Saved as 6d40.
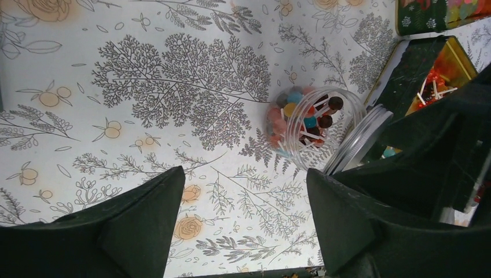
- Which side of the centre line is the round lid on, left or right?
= right
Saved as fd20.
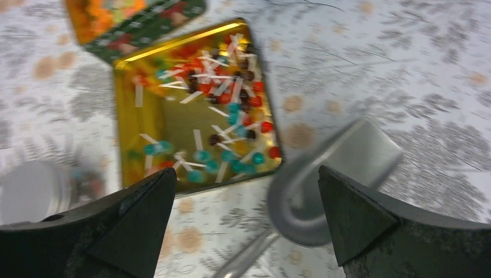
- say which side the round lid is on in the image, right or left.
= left
